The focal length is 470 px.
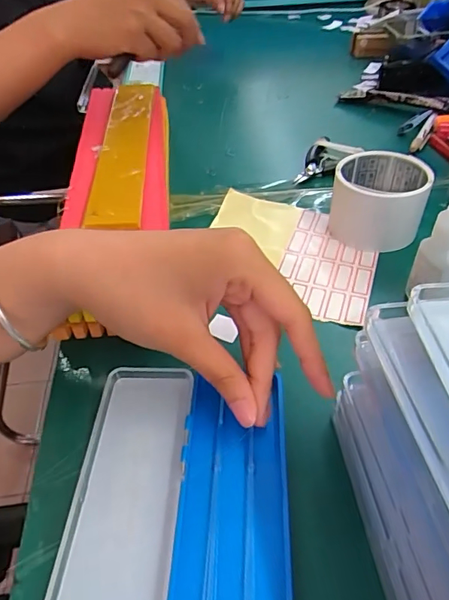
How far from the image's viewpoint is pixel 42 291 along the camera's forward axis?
0.240 m

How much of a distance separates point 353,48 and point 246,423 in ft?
2.409

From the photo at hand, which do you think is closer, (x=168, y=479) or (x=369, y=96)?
(x=168, y=479)

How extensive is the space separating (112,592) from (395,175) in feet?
1.230

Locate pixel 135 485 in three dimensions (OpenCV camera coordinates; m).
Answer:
(-0.049, 0.101, 0.255)

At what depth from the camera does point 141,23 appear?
427 mm

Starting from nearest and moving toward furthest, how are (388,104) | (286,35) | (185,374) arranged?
1. (185,374)
2. (388,104)
3. (286,35)

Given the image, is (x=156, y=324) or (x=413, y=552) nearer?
(x=413, y=552)

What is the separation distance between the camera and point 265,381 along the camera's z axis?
0.829 ft

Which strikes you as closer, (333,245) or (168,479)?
(168,479)

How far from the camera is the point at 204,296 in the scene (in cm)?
23.7

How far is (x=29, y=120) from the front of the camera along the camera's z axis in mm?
696

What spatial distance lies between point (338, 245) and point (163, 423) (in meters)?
0.218

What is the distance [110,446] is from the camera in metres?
0.271

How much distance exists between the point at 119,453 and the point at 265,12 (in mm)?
1018

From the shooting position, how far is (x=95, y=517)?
0.242 meters

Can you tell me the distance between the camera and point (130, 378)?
0.985ft

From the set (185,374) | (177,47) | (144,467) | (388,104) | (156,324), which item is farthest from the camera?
(388,104)

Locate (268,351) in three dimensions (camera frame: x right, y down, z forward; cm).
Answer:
(2.4, 2.8, 25.2)

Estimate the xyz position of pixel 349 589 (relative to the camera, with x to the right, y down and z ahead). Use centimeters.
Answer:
(10.0, 23.2, 37.5)

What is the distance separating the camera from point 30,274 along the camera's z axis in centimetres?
24.4

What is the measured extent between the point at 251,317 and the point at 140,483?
10.9cm

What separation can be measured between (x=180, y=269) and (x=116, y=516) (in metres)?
0.132
